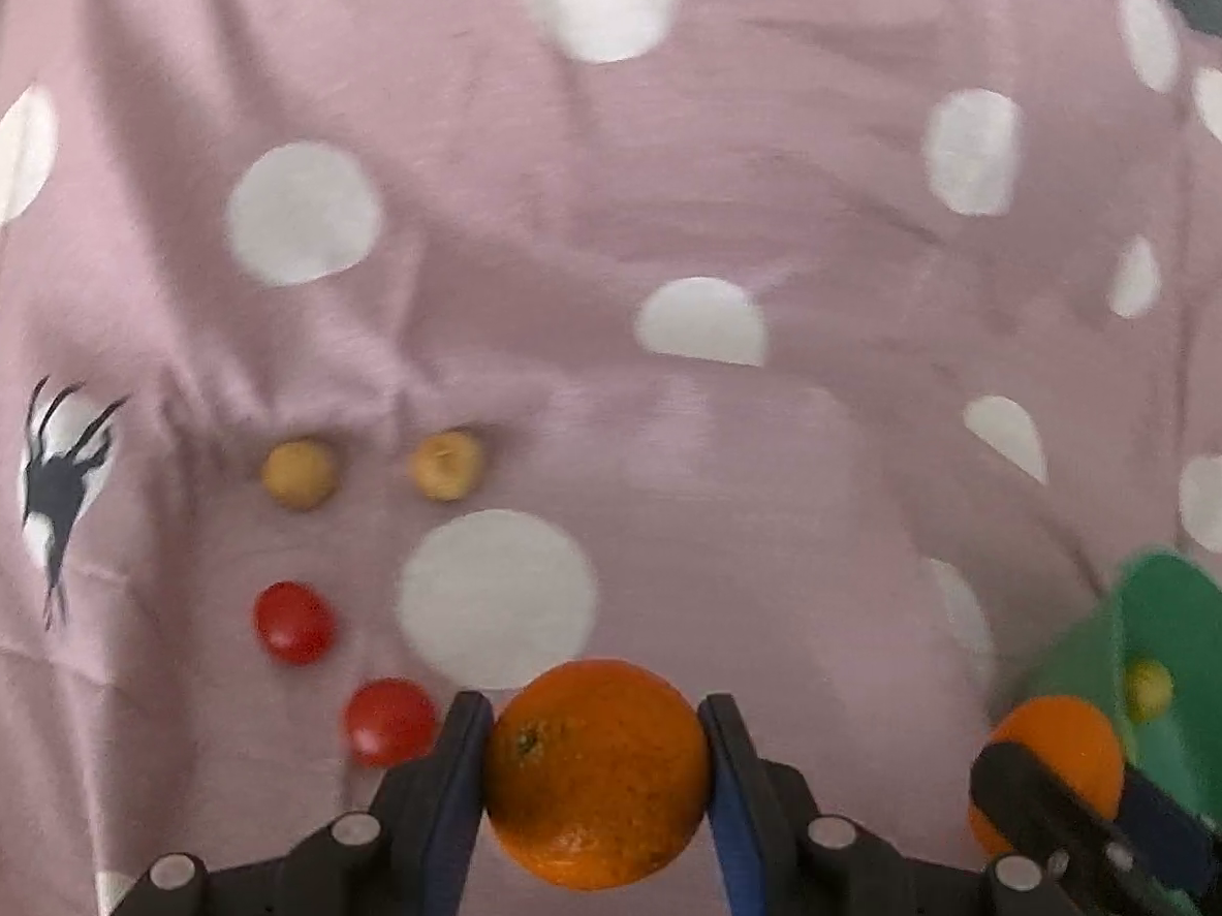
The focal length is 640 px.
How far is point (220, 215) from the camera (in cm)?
19.8
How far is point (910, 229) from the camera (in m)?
0.267
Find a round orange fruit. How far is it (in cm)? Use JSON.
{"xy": [597, 760], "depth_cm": 9.5}
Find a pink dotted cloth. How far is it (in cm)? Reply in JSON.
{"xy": [855, 271], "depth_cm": 28.7}
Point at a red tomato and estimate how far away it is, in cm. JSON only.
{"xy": [390, 723], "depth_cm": 17.3}
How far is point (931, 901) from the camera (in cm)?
6.6
